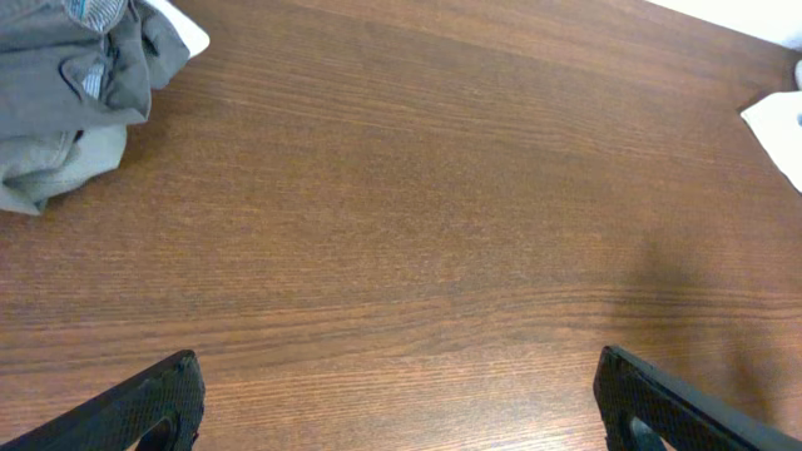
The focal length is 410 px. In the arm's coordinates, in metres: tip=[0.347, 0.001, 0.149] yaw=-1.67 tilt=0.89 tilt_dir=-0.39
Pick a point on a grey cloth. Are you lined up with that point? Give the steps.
Grey cloth: at (52, 162)
Where the gripper would land, going straight down: (305, 379)
Gap right in the image ~ -0.138 m
Gap up in the image ~ 0.098 m
Image right, in the arm's axes = (cos(yaw), sin(yaw)) = (cos(-1.67), sin(-1.67)) = (-0.099, -0.995)
Image up, in the arm's axes = (-sin(yaw), cos(yaw)) = (0.995, -0.099)
Move = gap right * image right + gap up * image up = -0.138 * (-0.099, -0.995) + 0.098 * (0.995, -0.099) = (0.111, 0.128) m
Goal = tip + move = (0.347, 0.001) + (0.111, 0.128) = (0.458, 0.129) m
Length of the move = sqrt(0.111**2 + 0.128**2) = 0.169 m
Lined up (within 0.02 m)? 0.169 >= 0.02, so no
